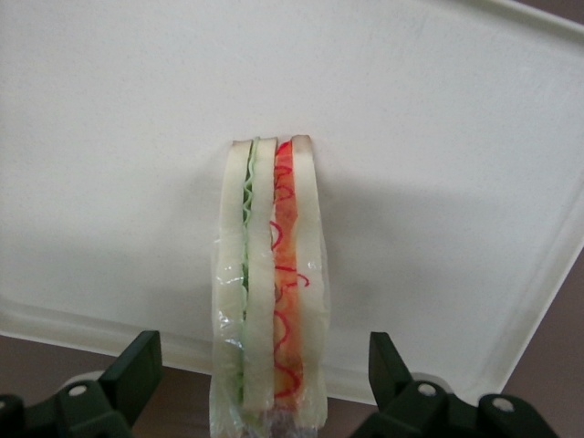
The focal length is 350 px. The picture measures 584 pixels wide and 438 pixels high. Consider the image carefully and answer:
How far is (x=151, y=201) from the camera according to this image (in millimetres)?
217

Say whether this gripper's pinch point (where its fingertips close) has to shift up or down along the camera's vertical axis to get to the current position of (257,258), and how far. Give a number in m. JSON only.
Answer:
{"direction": "up", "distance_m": 0.037}

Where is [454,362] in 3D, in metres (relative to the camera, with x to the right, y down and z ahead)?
(0.121, 0.105, 0.266)

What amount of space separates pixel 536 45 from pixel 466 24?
4.2 centimetres

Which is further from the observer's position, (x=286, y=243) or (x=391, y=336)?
(x=391, y=336)

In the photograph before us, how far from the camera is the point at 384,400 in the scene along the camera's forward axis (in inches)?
4.82

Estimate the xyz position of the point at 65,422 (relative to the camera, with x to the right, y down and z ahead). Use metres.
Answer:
(-0.060, 0.052, 0.092)

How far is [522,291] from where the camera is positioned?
248 millimetres

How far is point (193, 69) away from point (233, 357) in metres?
0.151

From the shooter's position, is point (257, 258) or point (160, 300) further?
point (160, 300)

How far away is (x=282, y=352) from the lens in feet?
0.482

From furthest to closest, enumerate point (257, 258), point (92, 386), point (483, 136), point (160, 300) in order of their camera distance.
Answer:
1. point (160, 300)
2. point (483, 136)
3. point (257, 258)
4. point (92, 386)

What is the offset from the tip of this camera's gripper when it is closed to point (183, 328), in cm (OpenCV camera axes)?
(-6.5, 2.0, 8.2)

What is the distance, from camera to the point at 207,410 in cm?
27.1

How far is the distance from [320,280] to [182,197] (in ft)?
0.352

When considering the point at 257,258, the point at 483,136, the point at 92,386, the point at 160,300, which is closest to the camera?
the point at 92,386

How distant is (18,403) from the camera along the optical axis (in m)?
0.106

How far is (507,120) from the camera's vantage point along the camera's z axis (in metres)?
0.210

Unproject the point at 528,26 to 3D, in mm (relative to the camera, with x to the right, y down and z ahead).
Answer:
(129, -109, 194)

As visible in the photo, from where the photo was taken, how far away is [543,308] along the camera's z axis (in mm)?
254

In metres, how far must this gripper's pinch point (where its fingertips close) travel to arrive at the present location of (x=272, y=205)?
0.062

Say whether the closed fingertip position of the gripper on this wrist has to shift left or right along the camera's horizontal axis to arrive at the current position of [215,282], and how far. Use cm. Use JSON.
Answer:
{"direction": "left", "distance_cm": 2.3}

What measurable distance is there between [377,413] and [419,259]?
0.163 metres

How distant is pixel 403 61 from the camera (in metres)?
0.198

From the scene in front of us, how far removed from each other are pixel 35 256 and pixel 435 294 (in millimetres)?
266

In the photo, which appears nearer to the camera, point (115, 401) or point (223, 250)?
point (115, 401)

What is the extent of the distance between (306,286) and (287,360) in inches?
1.25
